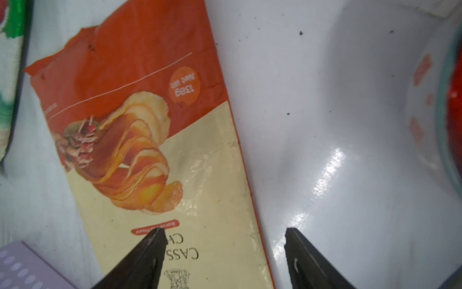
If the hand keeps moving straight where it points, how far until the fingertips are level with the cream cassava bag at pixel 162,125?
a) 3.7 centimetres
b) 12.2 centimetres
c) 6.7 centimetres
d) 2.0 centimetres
c) 6.7 centimetres
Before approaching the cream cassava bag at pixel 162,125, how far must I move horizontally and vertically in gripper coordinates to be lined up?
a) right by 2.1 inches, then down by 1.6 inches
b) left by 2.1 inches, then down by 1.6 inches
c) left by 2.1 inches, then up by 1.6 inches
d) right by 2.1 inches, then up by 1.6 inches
c) left by 2.1 inches, then up by 1.6 inches
